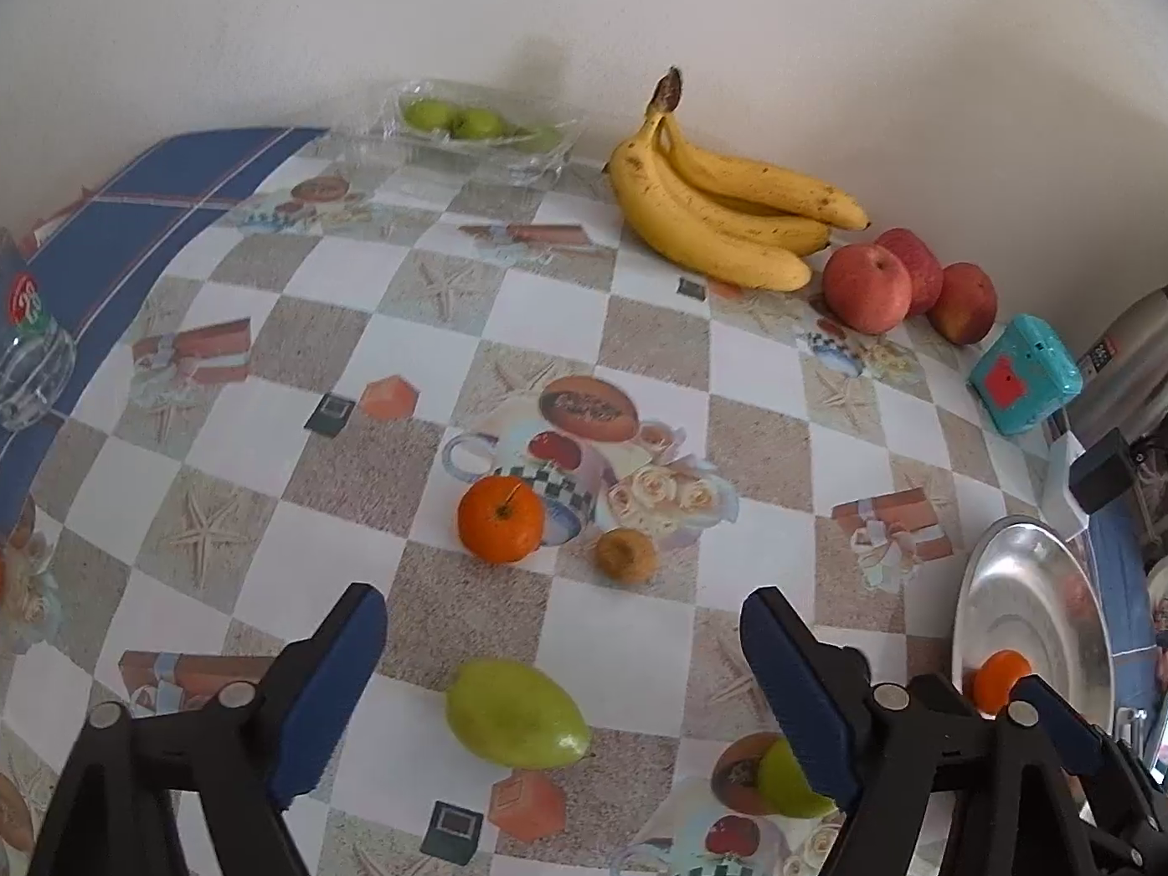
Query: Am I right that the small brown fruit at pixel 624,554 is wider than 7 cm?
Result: No.
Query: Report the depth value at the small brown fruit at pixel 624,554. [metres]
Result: 0.21 m, roughly.
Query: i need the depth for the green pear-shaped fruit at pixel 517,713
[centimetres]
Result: Looks like 16 cm.
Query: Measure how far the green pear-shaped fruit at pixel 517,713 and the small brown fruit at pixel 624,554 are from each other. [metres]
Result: Approximately 0.08 m.
